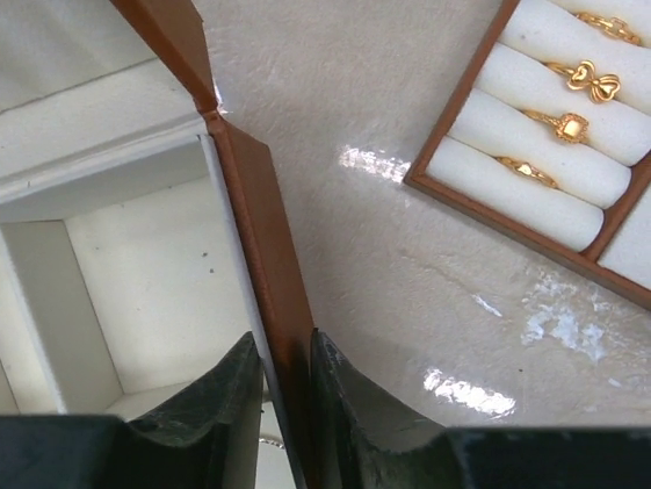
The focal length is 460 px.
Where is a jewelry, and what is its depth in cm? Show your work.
Location: (602, 87)
Opposite edges: (559, 62), (615, 94)
Size in the image = √((615 − 559)² + (94 − 62)²) = 64 px
Physical size ≈ 1.9 cm
Distance = focal length × physical size / size in the image = 460 × 1.9 / 64 = 13.7 cm
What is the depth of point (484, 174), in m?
0.144
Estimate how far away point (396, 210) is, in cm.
17.0
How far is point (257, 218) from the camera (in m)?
0.126
